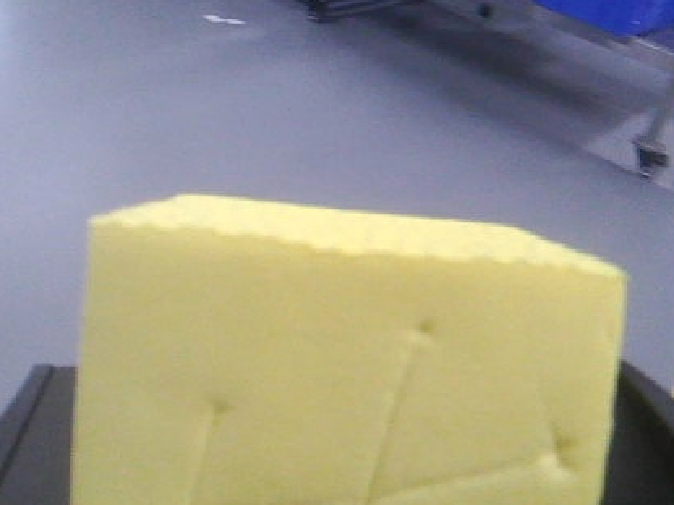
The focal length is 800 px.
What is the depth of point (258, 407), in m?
0.081
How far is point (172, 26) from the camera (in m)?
2.846
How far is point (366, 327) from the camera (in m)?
0.082
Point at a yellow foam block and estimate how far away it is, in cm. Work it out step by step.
Position in the image: (349, 339)
Edge pixels: (76, 397), (610, 444)
Size in the image = √((610 − 76)² + (444 − 397)²) = 536 px
Real size ≈ 5.8 cm
Depth = focal length × real size / size in the image = 800 × 5.8 / 536 = 8.7 cm
